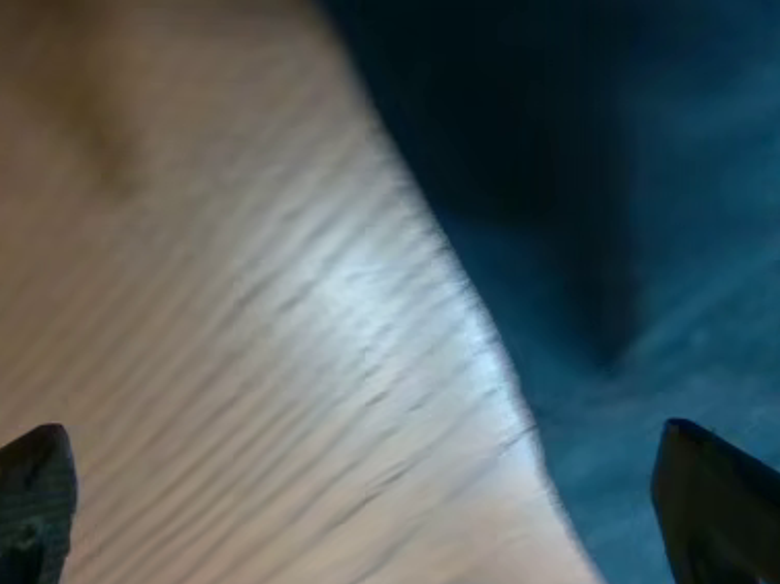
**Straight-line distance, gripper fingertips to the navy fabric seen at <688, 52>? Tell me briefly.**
Roughly 82 millimetres.

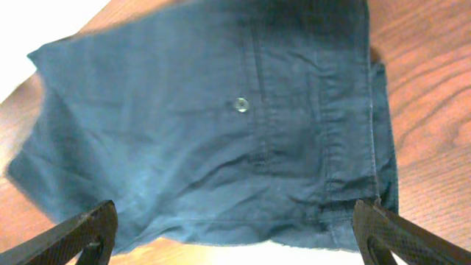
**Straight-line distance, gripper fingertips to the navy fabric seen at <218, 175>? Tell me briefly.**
Roughly 162 millimetres.

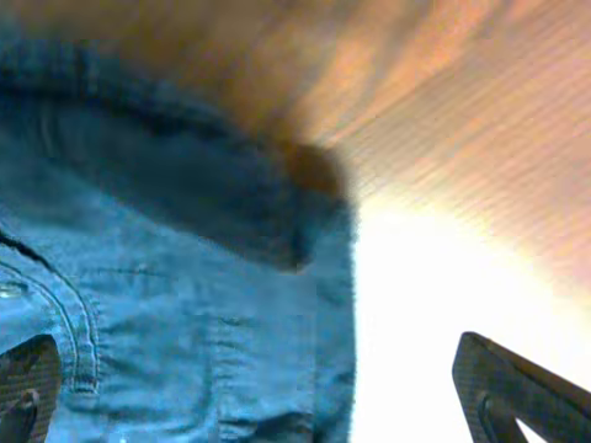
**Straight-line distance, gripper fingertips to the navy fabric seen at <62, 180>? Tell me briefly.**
Roughly 129 millimetres.

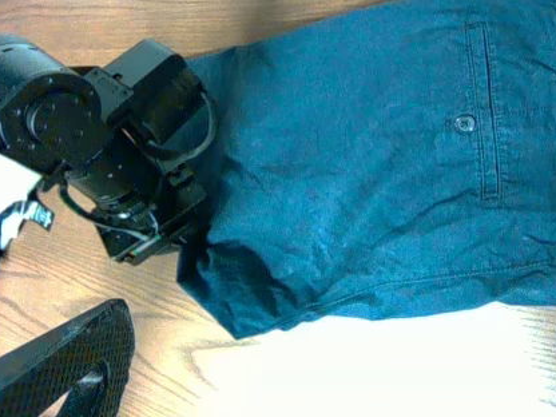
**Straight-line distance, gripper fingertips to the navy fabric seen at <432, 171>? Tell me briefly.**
Roughly 284 millimetres.

